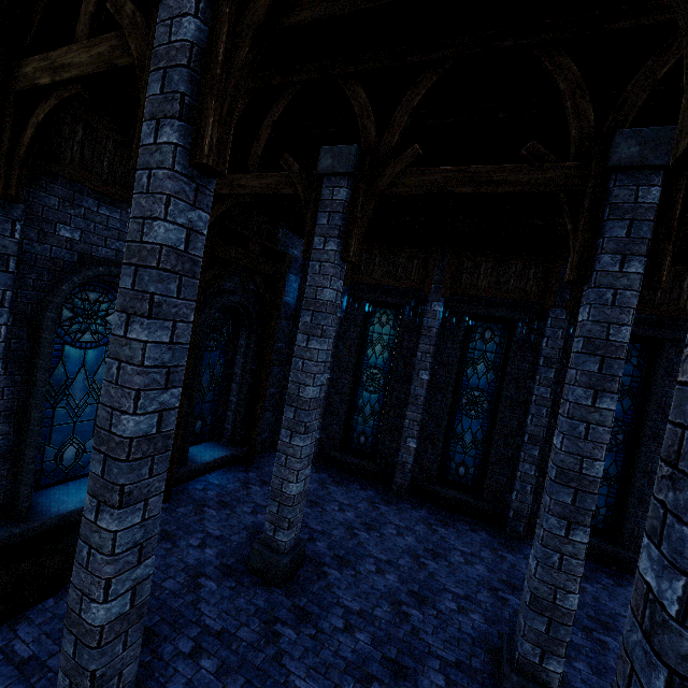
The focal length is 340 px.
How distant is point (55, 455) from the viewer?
611 centimetres

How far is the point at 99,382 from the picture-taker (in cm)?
658

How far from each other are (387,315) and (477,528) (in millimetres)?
6242

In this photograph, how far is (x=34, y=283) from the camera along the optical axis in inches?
201

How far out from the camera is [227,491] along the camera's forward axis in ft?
27.6

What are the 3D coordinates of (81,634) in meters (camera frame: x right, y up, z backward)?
(-2.26, -2.50, -2.96)

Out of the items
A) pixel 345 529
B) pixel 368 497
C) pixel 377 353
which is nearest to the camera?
pixel 345 529

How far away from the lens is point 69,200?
5305 mm

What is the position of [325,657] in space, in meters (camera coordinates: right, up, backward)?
(-0.25, -4.21, -4.62)

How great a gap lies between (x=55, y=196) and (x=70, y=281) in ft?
4.11

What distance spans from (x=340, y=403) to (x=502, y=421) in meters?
4.68

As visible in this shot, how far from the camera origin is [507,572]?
717 centimetres

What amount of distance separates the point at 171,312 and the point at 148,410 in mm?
864

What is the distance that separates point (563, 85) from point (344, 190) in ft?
10.5

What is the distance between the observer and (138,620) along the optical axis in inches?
127

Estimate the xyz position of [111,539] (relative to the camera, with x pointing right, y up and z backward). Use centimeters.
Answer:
(-196, -165, -290)

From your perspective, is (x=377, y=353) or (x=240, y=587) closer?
(x=240, y=587)

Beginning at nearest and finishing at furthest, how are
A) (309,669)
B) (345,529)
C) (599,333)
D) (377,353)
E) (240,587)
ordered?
(599,333)
(309,669)
(240,587)
(345,529)
(377,353)

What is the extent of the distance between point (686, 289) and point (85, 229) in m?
11.8

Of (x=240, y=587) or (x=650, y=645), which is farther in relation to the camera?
(x=240, y=587)

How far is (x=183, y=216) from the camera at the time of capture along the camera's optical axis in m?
2.94

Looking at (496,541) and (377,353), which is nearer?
(496,541)

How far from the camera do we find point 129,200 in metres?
6.04
